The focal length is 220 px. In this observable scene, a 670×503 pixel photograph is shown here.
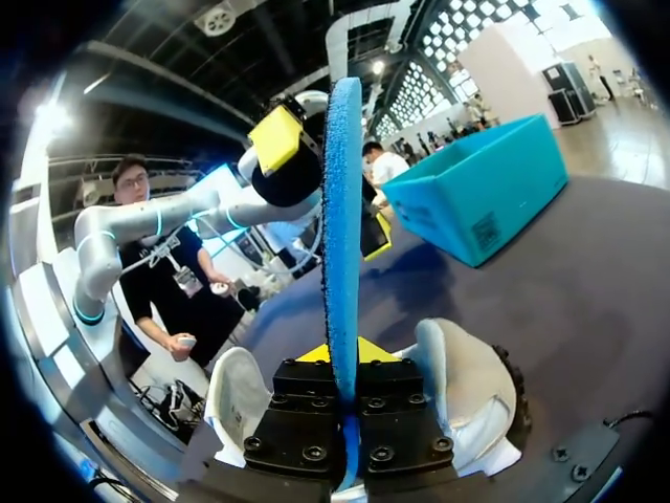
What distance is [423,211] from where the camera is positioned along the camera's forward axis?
355mm

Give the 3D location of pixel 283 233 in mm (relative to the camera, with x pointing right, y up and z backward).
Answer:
(-978, 360, -3118)

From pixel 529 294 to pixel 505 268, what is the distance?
0.211 feet

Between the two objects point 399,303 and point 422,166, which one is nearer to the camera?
point 399,303

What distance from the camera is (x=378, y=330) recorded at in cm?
30.6

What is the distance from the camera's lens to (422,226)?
42.1cm

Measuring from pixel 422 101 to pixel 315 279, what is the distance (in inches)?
309.51

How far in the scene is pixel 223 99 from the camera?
3.859 metres

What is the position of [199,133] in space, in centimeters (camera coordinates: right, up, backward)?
(-408.6, 336.6, -423.8)

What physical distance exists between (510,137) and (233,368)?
40.1 centimetres

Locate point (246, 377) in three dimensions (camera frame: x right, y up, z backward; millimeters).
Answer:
(-60, -70, -104)

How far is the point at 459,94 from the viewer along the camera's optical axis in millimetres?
4835

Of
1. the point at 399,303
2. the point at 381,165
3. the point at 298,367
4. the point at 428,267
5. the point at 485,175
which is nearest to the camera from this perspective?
the point at 298,367

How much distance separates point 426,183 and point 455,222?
0.064 m

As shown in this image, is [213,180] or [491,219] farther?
[213,180]

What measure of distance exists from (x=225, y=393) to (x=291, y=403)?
0.043m

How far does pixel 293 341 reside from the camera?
43.6 cm

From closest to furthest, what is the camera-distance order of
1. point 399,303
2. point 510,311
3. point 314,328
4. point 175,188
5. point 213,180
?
point 510,311 → point 399,303 → point 314,328 → point 213,180 → point 175,188

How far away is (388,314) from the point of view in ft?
1.065

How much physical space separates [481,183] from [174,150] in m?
6.699

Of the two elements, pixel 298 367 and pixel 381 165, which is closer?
pixel 298 367

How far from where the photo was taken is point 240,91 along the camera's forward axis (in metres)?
4.000

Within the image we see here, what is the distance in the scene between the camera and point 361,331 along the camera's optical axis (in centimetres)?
32.9
